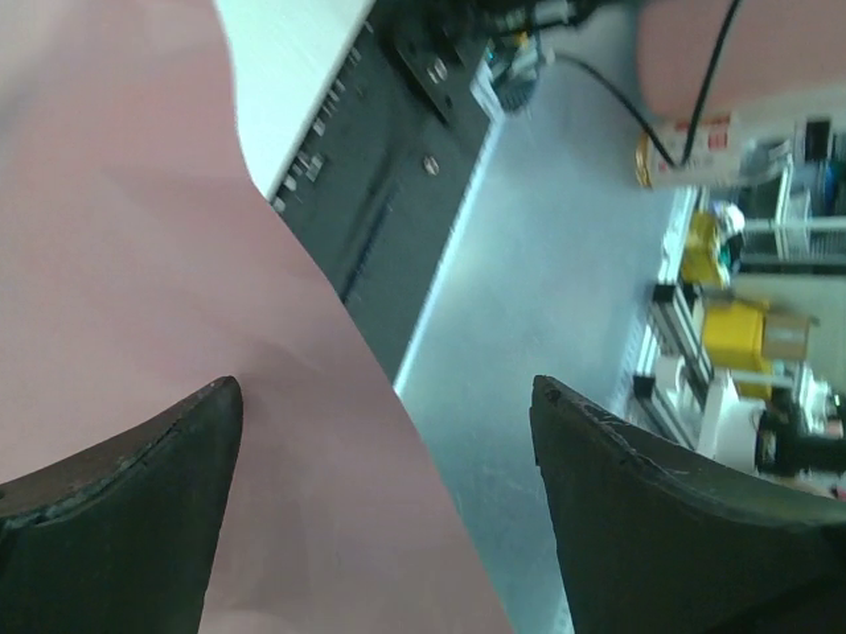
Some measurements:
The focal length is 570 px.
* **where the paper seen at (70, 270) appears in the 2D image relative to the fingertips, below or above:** above
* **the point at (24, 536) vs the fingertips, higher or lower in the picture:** lower
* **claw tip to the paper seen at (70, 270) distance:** 12.3 cm
